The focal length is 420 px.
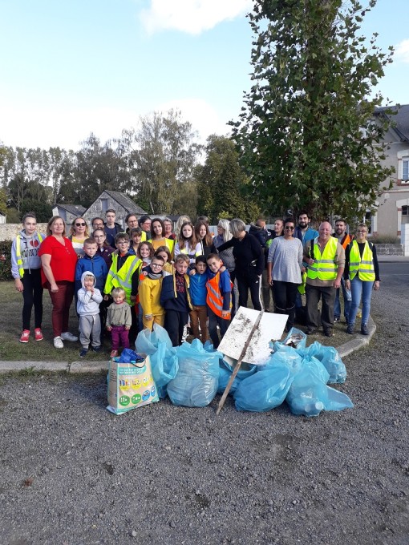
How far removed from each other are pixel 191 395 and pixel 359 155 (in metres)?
4.78

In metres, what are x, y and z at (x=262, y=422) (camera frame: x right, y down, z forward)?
(0.51, 1.32, 3.69)

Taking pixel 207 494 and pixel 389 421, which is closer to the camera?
pixel 207 494

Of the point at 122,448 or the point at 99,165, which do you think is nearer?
the point at 122,448

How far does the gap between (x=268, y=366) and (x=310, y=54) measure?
5042 millimetres

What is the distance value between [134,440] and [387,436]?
207 cm

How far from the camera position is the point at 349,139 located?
21.4 ft

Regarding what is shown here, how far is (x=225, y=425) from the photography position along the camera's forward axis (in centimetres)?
365

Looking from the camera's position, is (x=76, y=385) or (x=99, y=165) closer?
(x=76, y=385)

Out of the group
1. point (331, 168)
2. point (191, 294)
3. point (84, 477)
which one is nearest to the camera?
point (84, 477)

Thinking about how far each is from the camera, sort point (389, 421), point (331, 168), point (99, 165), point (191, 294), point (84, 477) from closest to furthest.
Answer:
1. point (84, 477)
2. point (389, 421)
3. point (191, 294)
4. point (331, 168)
5. point (99, 165)

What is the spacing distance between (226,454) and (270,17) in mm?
6643

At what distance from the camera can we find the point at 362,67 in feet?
21.2

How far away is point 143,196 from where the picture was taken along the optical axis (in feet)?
153

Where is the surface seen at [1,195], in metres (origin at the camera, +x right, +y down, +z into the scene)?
(-16.01, -6.03, 33.03)

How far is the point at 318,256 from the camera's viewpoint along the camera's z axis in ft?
20.4

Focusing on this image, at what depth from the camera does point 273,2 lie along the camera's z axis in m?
6.34

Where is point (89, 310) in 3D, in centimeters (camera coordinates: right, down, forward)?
(-147, 49, 537)

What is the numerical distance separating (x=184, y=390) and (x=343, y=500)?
5.71ft

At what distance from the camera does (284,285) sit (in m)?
6.17

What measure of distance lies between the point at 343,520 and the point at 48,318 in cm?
630

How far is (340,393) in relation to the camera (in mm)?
4094

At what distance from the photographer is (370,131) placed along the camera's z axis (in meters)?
6.66
